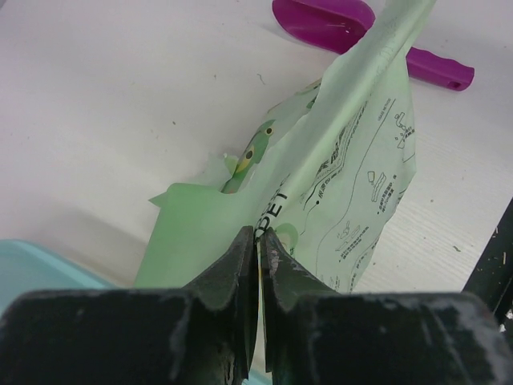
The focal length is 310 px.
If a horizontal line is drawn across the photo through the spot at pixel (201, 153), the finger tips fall below it.
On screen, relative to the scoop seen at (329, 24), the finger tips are lower.
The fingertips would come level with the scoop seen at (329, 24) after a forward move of 0.276 meters.
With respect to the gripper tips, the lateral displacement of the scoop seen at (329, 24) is 0.078 meters right.
